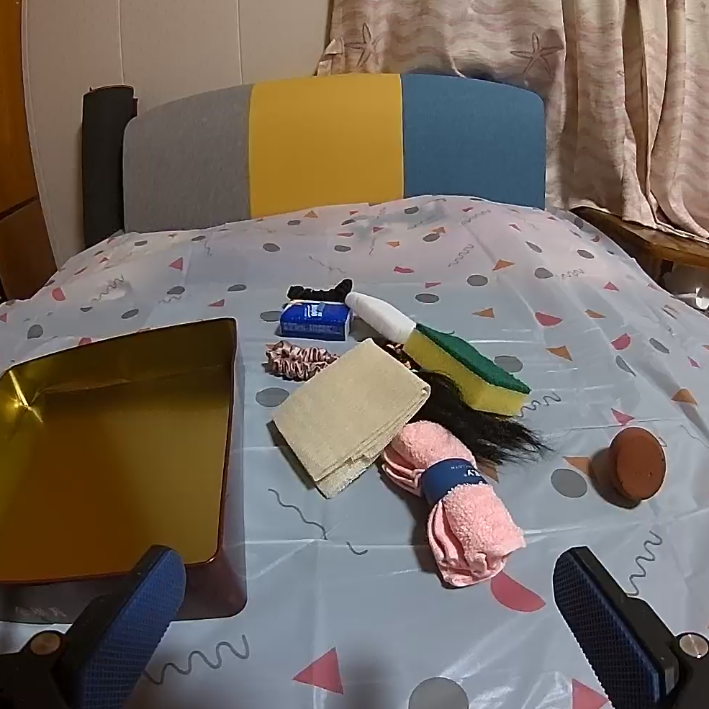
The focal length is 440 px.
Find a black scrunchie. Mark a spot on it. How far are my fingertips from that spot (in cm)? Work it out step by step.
Where the fingertips would meet: at (372, 539), depth ≈ 12.9 cm
Black scrunchie: at (318, 295), depth ≈ 50.4 cm
Forward = object depth − fingertip depth = 50.4 − 12.9 = 37.5 cm
Right of the fingertips ≈ -6.0 cm
Down from the fingertips ≈ -18.0 cm
Distance = √(forward² + right² + down²) = √(37.5² + (-6.0)² + (-18.0)²) = 42.0 cm
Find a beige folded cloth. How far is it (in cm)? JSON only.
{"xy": [350, 413], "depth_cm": 31.6}
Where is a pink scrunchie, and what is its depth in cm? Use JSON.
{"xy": [300, 357], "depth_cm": 41.9}
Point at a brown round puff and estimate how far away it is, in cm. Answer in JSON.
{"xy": [635, 467], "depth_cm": 28.5}
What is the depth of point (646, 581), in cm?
23.6
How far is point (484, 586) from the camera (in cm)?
24.5
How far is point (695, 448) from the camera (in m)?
0.337
